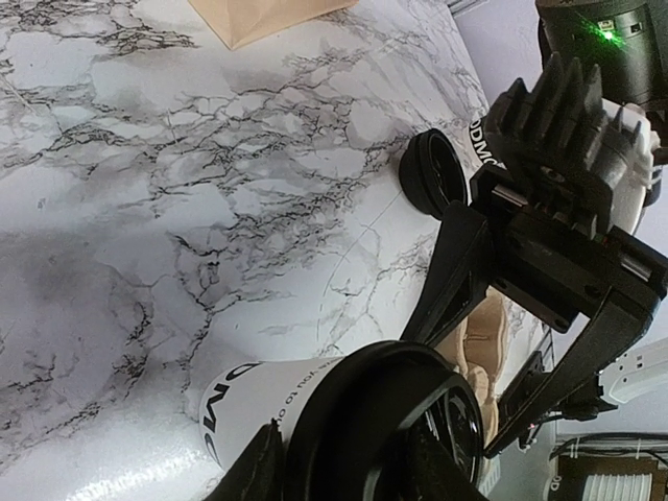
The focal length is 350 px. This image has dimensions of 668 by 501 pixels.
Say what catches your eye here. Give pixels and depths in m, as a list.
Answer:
- cup (261, 397): 0.120 m

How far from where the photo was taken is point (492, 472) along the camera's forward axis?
37.6 cm

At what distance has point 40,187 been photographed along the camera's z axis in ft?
0.403

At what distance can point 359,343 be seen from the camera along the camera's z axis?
24.6 centimetres

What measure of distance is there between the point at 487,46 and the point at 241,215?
2.307 feet

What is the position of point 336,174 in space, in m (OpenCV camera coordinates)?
(-0.003, -0.061, 0.256)

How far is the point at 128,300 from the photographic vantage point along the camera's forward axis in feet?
0.488

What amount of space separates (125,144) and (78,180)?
1.26 inches

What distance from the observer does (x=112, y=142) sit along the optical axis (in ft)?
0.492

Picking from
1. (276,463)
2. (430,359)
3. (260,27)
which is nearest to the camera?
(276,463)

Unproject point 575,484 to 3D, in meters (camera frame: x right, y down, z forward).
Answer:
(0.492, 0.475, 0.518)

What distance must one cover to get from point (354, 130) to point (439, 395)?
0.234 m

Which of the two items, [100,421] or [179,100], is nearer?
[100,421]

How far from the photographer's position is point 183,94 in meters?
0.180

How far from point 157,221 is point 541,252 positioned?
0.588 feet

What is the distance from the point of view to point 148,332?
15.3cm

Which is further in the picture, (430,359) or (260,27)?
(260,27)

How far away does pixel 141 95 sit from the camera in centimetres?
16.2
